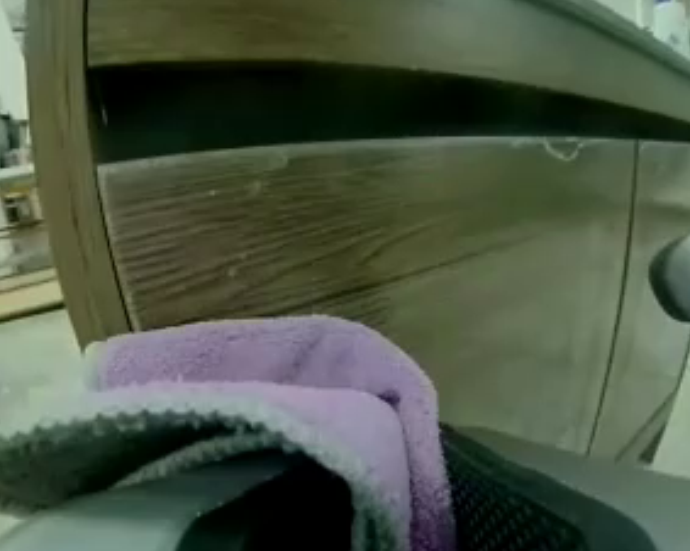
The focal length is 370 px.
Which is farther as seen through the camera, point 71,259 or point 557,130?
point 557,130

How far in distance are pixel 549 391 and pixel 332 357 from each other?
249mm

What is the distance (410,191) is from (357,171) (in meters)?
0.029

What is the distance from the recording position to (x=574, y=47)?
0.598 feet

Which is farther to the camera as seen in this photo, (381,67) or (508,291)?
(508,291)

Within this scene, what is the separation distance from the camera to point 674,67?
9.98 inches

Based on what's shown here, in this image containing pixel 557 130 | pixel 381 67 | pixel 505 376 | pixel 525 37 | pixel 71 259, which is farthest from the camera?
pixel 505 376

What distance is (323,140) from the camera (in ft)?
0.444

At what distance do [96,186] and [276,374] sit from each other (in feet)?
0.267

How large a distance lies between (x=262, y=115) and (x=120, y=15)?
0.188 ft

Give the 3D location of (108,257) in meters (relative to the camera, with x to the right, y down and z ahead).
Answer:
(-0.077, -0.005, 0.112)

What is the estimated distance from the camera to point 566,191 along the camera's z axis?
216 millimetres

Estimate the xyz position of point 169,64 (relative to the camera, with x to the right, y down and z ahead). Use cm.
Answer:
(-5.8, -6.7, 10.4)

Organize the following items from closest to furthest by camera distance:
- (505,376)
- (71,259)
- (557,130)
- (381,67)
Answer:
(71,259), (381,67), (557,130), (505,376)

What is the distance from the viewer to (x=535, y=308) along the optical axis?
23.0cm

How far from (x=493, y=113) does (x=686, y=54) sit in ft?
1.653

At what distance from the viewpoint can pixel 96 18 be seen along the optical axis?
0.293 feet

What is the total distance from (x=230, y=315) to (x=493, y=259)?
14.2 centimetres

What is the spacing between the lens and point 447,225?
0.173 meters

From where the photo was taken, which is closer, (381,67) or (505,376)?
(381,67)

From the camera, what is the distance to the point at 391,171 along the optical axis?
15.1 cm

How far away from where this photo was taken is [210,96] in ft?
0.371

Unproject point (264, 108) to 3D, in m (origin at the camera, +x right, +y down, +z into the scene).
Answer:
(-0.029, -0.058, 0.122)
